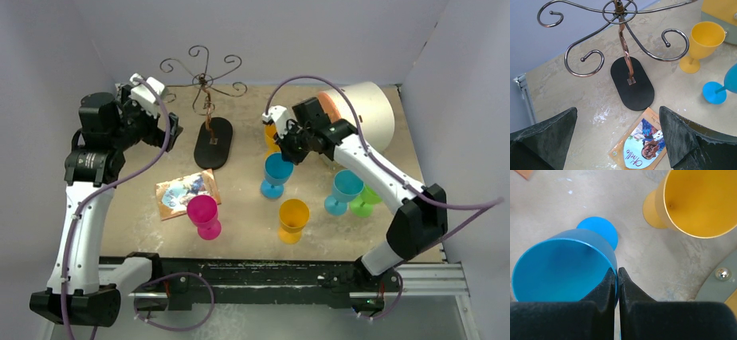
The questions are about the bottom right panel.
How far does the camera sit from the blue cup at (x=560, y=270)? Roughly 17.6 centimeters.
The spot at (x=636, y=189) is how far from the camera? 30.6 centimeters.
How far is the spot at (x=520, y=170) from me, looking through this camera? Roughly 28.9 centimeters from the viewpoint.
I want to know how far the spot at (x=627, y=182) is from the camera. Roughly 30.3 centimeters from the viewpoint.
